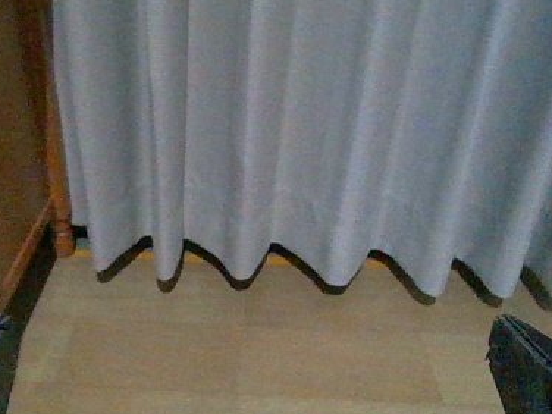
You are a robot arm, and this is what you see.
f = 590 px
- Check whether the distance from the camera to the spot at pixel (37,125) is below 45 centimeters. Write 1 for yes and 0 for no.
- 0
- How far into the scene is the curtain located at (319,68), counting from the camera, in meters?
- The depth is 0.787 meters.
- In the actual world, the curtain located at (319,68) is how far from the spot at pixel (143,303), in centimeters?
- Around 44.9 centimeters, point to point.
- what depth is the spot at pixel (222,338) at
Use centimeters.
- Around 86.0 centimeters.
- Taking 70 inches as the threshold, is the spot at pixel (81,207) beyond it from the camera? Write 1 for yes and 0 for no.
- 0
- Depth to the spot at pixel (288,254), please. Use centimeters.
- Its depth is about 103.9 centimeters.
